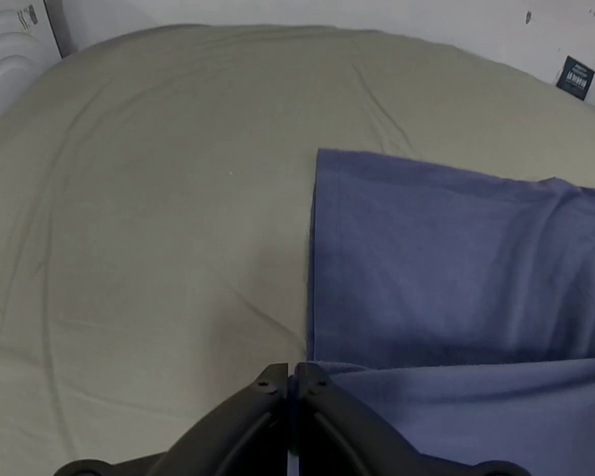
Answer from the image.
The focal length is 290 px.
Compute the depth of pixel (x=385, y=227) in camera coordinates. 8.7 in
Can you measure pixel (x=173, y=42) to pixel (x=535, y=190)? 28.4 in
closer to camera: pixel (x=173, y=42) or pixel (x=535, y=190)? Pixel (x=535, y=190)
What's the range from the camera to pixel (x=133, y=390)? 5.7 in
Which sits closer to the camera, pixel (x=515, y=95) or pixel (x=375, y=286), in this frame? Pixel (x=375, y=286)
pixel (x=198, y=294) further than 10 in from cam No
